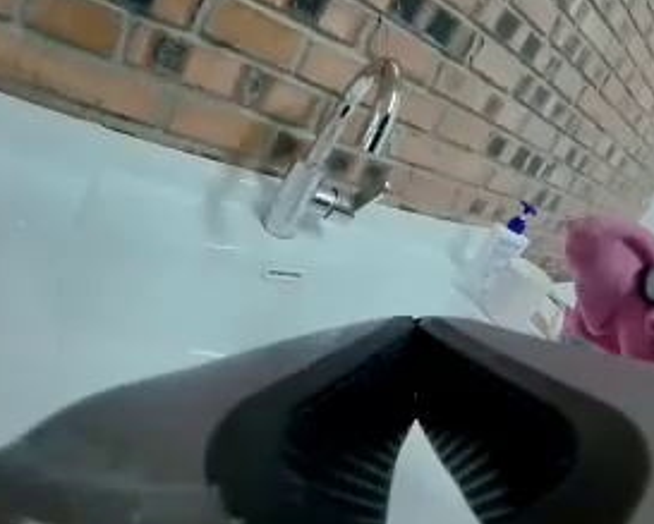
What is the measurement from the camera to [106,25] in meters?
0.310

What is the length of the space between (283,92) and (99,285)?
0.294 m

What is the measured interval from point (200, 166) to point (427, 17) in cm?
35.9

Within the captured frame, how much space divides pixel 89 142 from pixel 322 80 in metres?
0.291

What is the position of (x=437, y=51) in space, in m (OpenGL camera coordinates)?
(0.150, 0.289, -0.427)

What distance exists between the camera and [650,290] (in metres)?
0.173

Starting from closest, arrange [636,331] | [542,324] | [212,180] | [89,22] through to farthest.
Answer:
[636,331] → [89,22] → [212,180] → [542,324]

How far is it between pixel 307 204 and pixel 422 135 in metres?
0.223

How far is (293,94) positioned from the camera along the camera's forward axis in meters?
0.423

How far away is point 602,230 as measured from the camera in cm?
20.3

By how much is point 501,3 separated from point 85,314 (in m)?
0.637

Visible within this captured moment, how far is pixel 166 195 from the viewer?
1.398 feet

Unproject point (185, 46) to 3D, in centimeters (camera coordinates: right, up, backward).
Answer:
(-16.8, 22.4, -34.9)

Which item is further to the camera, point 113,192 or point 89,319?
point 113,192

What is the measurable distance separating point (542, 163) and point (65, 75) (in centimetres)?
82.9

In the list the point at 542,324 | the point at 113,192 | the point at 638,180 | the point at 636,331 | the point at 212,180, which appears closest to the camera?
the point at 636,331

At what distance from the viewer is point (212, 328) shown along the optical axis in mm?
388

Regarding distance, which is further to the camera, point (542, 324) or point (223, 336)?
point (542, 324)

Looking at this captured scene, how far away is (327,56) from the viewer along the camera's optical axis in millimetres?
397

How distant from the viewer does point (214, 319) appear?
0.393 metres

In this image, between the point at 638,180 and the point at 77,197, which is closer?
the point at 77,197

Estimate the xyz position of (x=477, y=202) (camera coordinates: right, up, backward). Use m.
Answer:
(0.297, 0.107, -0.675)

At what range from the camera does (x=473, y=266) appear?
1.995ft
